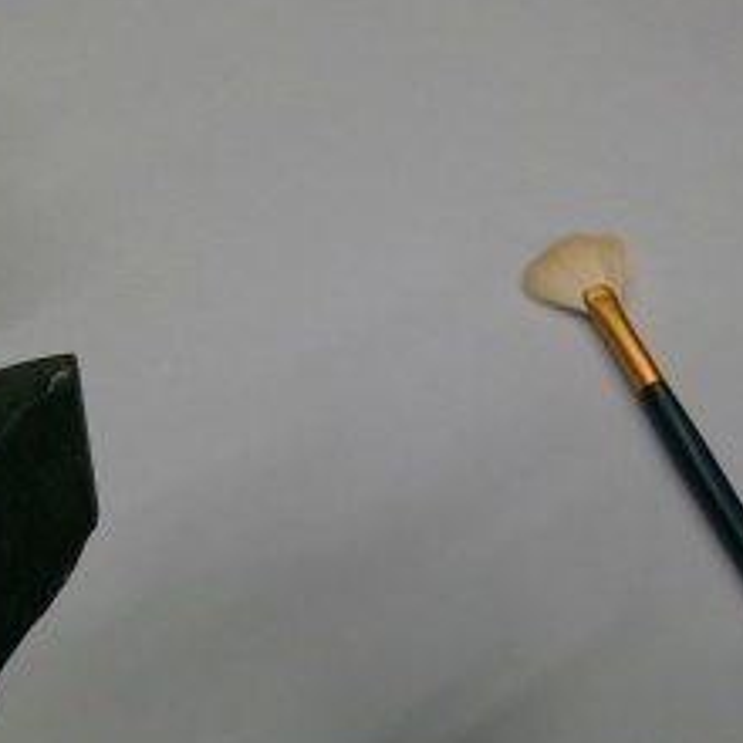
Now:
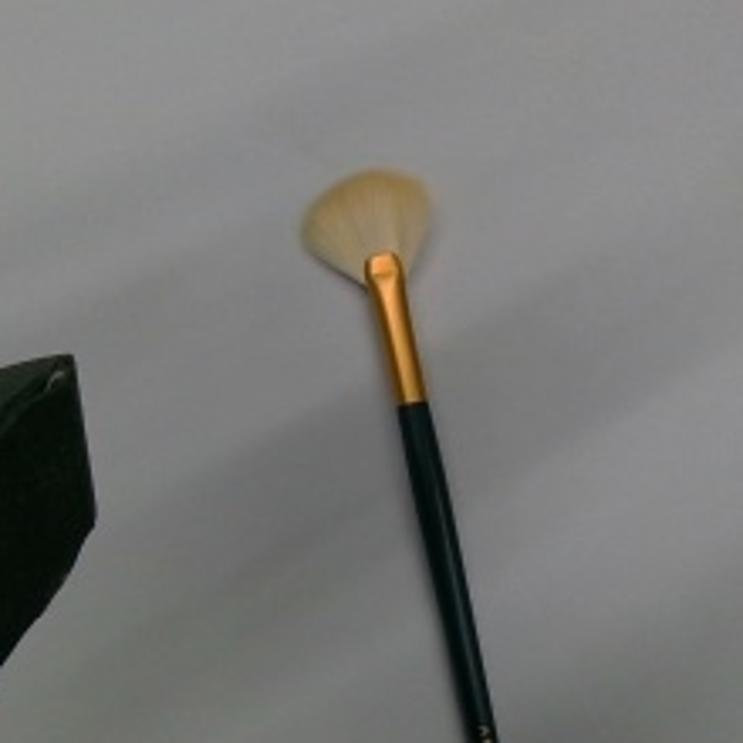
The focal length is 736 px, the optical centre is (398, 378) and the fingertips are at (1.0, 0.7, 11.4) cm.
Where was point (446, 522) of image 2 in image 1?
[708, 467]
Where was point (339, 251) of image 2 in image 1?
[558, 290]
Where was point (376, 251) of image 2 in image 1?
[590, 285]
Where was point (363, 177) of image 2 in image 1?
[569, 239]
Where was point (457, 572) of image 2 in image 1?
[736, 512]
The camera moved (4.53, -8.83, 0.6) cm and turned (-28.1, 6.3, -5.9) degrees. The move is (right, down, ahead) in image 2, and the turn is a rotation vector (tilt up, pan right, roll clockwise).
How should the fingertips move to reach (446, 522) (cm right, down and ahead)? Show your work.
Match in image 1: (708, 467)
Lens distortion: small
Corrected for the turn = (708, 467) rotated by (28.1, -6.3, 5.9) degrees = (637, 126)
Disparity in y = 126 - 522 = -396 px
Pixels from centre = 126 - 378 = -252 px
Depth = (focal length * move down - pixels from centre * move ahead) / disparity = (736 * (-8.83) - (-252) * 0.6) / (-396) = (-6498.88 - (-151.2)) / (-396) = -6347.68 / (-396) = 16.0 cm
Right of the camera = (x - centre x) * depth / focal length = (446 - 398) * 16.0 / 736 = 1.0 cm
Down from the camera = (y - centre y) * depth / focal length = (522 - 378) * 16.0 / 736 = 3.1 cm
Offset = (right, down, depth) - fingertips = (1.0, 3.1, 16.0) - (1.0, 0.7, 11.4) = (0.0, 2.4, 4.6) cm
Between the fingers? no
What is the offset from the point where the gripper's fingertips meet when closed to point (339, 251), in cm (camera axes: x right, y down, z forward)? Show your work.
Match in image 1: (558, 290)
Lens distortion: small
Corrected for the turn = (558, 290) rotated by (28.1, -6.3, 5.9) degrees = (527, -111)
Disparity in y = -111 - 251 = -362 px
Pixels from centre = -111 - 378 = -489 px
Depth = (focal length * move down - pixels from centre * move ahead) / disparity = (736 * (-8.83) - (-489) * 0.6) / (-362) = (-6498.88 - (-293.4)) / (-362) = -6205.48 / (-362) = 17.1 cm
Right of the camera = (x - centre x) * depth / focal length = (339 - 398) * 17.1 / 736 = -1.4 cm
Down from the camera = (y - centre y) * depth / focal length = (251 - 378) * 17.1 / 736 = -3.0 cm
Offset = (right, down, depth) - fingertips = (-1.4, -3.0, 17.1) - (1.0, 0.7, 11.4) = (-2.4, -3.7, 5.7) cm
Between the fingers? no
